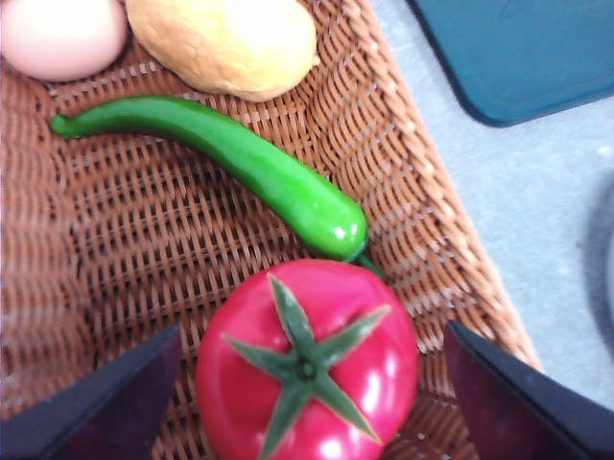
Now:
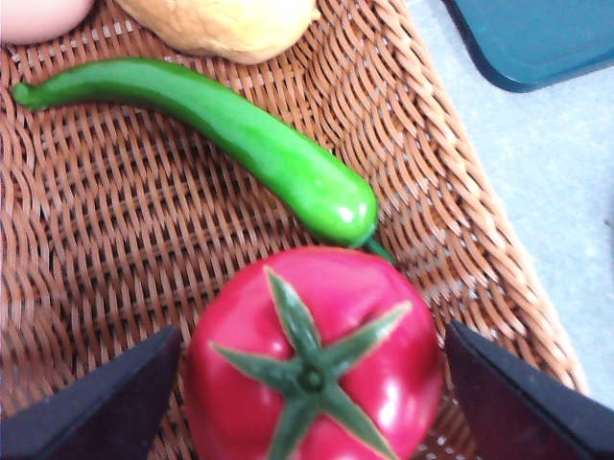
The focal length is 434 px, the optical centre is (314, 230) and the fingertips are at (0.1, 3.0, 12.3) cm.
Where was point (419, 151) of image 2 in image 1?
[403, 179]
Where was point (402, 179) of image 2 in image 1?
[389, 203]
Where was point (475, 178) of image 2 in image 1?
[451, 203]
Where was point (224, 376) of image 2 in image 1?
[232, 365]
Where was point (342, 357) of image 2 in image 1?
[331, 351]
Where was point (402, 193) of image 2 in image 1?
[389, 215]
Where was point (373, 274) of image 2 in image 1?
[360, 282]
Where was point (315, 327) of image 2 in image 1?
[309, 325]
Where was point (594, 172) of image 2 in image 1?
[567, 199]
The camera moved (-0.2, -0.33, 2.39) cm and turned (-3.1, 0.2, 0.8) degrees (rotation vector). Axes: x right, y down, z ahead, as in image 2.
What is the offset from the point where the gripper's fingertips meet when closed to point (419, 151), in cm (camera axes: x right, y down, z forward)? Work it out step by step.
In image 1: (403, 179)
Lens distortion: small
With the camera's turn undone = (403, 179) rotated by (3.1, -0.2, -0.8) degrees = (401, 154)
Disparity in x = 401 - 419 = -18 px
Pixels from centre = 401 - 314 = 87 px
Depth = (focal length · move right - pixels from centre · move ahead) / disparity = (434 · (-0.2) - 87 · 2.39) / (-18) = (-86.8 - 207.93) / (-18) = -294.73 / (-18) = 16.4 cm
Right of the camera = (x - centre x) · depth / focal length = (419 - 314) · 16.4 / 434 = 4.0 cm
Down from the camera = (y - centre y) · depth / focal length = (151 - 230) · 16.4 / 434 = -3.0 cm
Offset = (right, down, depth) - fingertips = (4.0, -3.0, 16.4) - (0.1, 3.0, 12.3) = (3.9, -6.0, 4.1) cm
Is that point where the fingertips would close? no
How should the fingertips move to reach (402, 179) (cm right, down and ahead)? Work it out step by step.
In image 1: (389, 203)
Lens distortion: small
With the camera's turn undone = (389, 203) rotated by (3.1, -0.2, -0.8) degrees = (387, 178)
Disparity in x = 387 - 402 = -15 px
Pixels from centre = 387 - 314 = 73 px
Depth = (focal length · move right - pixels from centre · move ahead) / disparity = (434 · (-0.2) - 73 · 2.39) / (-15) = (-86.8 - 174.47) / (-15) = -261.27 / (-15) = 17.4 cm
Right of the camera = (x - centre x) · depth / focal length = (402 - 314) · 17.4 / 434 = 3.5 cm
Down from the camera = (y - centre y) · depth / focal length = (179 - 230) · 17.4 / 434 = -2.0 cm
Offset = (right, down, depth) - fingertips = (3.5, -2.0, 17.4) - (0.1, 3.0, 12.3) = (3.4, -5.0, 5.1) cm
Is that point where the fingertips would close? no
